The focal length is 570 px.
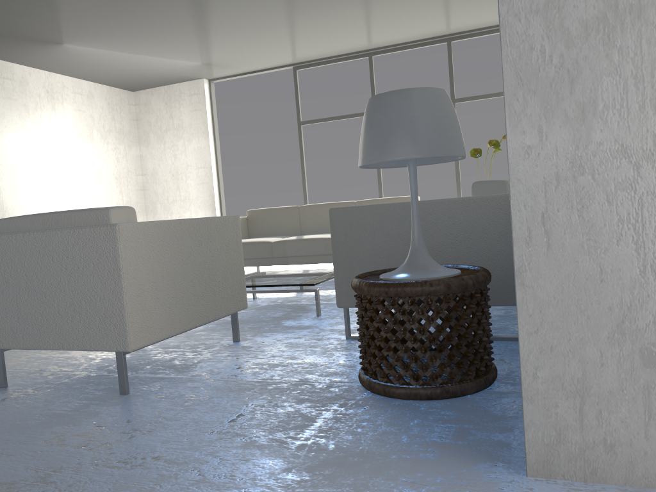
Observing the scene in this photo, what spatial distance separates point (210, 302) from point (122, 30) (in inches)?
167

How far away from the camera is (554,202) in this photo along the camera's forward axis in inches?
43.6

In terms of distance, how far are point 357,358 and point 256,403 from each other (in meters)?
0.56

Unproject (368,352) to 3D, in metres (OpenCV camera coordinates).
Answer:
(0.13, 0.34, 1.79)

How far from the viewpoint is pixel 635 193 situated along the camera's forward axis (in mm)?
1054

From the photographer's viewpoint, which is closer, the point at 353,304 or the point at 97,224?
the point at 97,224

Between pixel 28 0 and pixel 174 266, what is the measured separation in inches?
149

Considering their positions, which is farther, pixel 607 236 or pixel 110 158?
pixel 110 158

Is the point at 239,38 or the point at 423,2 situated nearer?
the point at 423,2

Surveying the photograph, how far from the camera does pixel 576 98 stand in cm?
108

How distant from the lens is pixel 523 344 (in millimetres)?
1151

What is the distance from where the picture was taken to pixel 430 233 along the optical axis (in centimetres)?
231

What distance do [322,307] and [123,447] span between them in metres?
2.03

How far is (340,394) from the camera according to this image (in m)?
1.79

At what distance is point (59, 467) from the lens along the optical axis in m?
1.41

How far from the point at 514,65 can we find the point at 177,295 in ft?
4.97

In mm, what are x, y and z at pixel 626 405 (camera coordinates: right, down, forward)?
(574, 307, 1091)

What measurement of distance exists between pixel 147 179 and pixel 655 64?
7.85m

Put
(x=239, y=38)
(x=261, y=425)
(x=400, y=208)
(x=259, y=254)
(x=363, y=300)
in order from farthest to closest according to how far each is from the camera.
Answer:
(x=239, y=38), (x=259, y=254), (x=400, y=208), (x=363, y=300), (x=261, y=425)

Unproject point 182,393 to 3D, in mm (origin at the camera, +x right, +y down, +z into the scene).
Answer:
(-498, 502, 1941)

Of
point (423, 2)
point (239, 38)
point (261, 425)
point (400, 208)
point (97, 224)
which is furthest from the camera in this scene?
point (239, 38)

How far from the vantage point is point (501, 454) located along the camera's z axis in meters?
1.28

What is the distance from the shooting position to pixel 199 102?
304 inches
